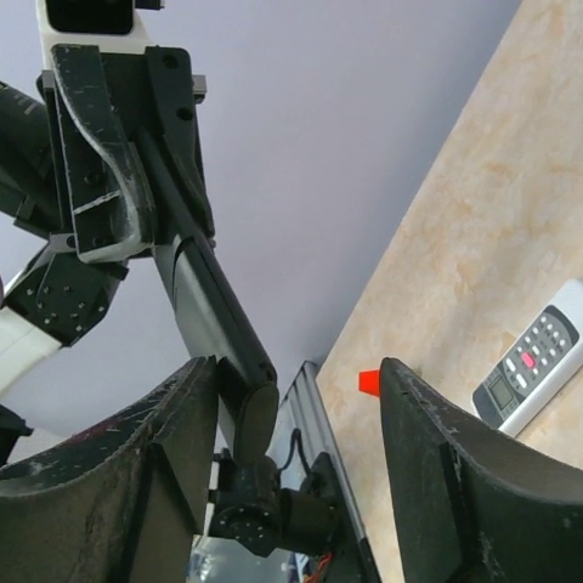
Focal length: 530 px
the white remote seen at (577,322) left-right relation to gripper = Right.
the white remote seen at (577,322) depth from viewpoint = 36.5 cm.
